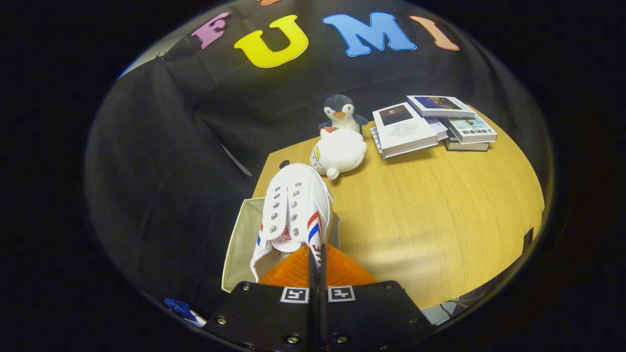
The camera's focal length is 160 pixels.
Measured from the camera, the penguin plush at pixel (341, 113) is 0.481 m away.
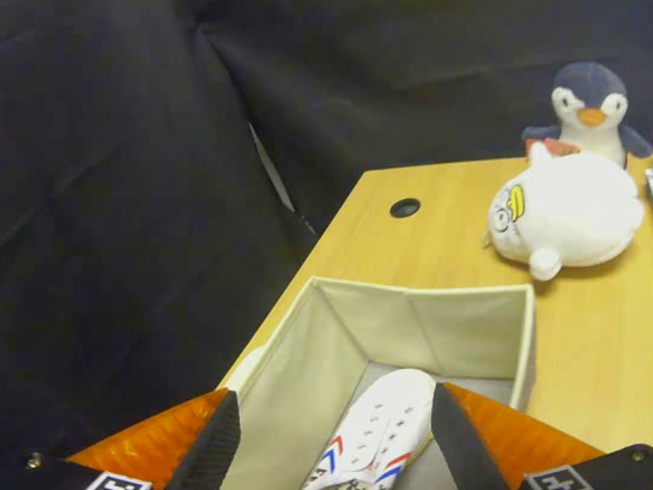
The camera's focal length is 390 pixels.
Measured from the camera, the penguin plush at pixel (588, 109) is 0.382 m away.
